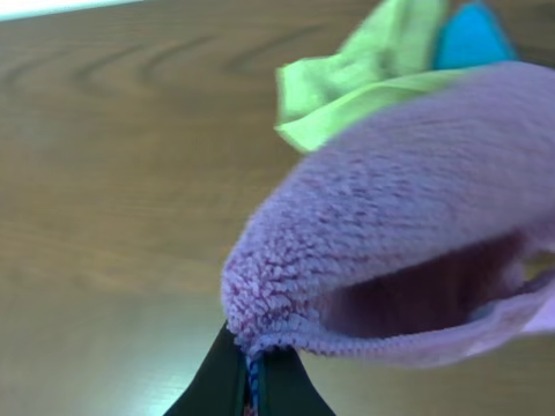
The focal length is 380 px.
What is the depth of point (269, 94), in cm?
39.2
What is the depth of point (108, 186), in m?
0.418
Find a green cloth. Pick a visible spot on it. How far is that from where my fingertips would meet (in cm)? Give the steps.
Where the fingertips would meet: pixel (250, 344), depth ≈ 9.5 cm
Green cloth: pixel (376, 67), depth ≈ 31.6 cm
Ahead = object depth − fingertip depth = 31.6 − 9.5 = 22.1 cm
Right of the fingertips ≈ 10.6 cm
Down from the fingertips ≈ -15.3 cm
Distance = √(ahead² + right² + down²) = √(22.1² + 10.6² + (-15.3)²) = 28.9 cm
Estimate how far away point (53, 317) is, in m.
0.399
